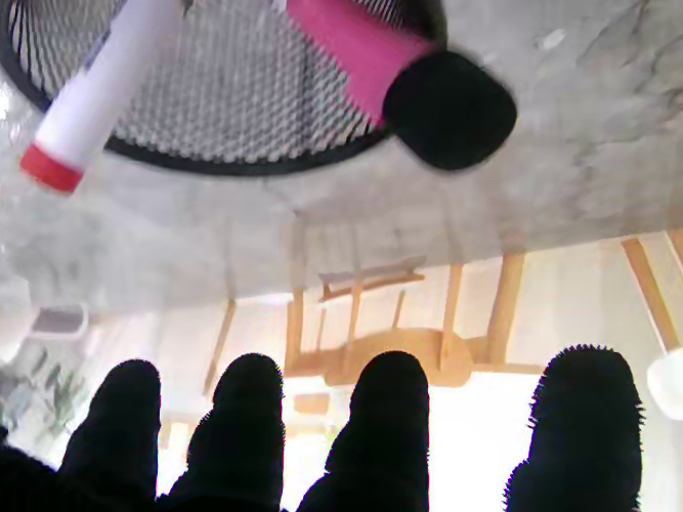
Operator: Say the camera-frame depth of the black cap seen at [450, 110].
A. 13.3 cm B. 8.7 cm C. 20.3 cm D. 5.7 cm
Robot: B
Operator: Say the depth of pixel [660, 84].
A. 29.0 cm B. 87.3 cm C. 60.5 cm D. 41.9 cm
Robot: A
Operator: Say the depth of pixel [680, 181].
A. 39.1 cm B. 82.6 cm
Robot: A
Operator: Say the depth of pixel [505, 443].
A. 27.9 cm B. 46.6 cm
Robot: B
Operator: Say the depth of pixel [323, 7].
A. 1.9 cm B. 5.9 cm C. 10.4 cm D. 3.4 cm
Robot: C
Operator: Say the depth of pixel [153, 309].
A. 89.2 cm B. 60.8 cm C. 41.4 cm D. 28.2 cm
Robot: A
